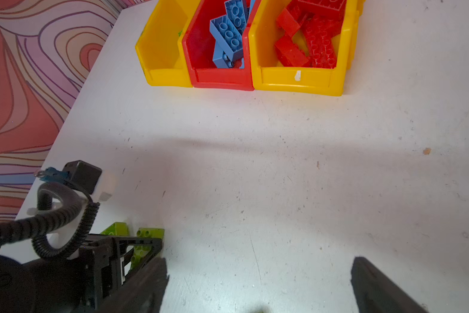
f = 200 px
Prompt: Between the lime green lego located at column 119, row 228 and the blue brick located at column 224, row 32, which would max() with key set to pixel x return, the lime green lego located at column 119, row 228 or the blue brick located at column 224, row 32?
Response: the blue brick

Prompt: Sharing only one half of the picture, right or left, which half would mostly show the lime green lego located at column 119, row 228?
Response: left

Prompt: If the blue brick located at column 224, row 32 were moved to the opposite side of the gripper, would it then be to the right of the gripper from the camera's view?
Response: yes

